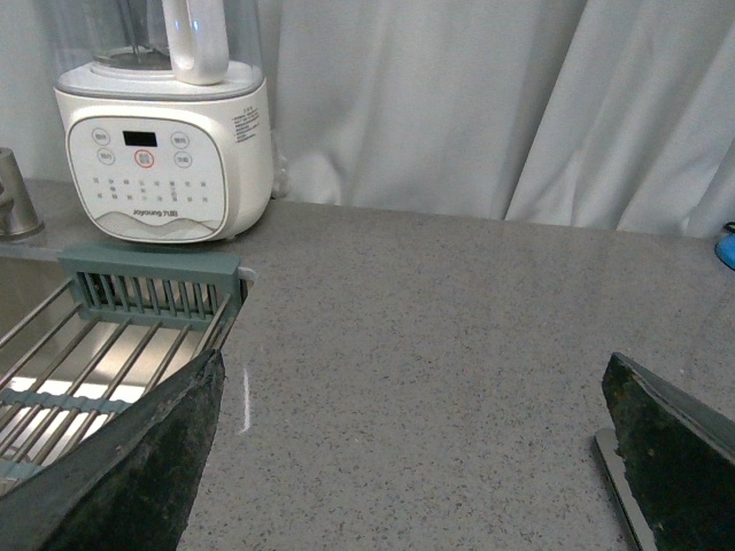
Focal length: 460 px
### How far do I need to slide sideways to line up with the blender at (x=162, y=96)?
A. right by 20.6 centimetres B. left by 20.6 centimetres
B

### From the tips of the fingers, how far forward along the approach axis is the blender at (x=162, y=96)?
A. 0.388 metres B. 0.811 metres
A

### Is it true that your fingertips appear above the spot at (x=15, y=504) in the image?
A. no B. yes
B

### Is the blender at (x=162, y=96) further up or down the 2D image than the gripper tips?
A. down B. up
B

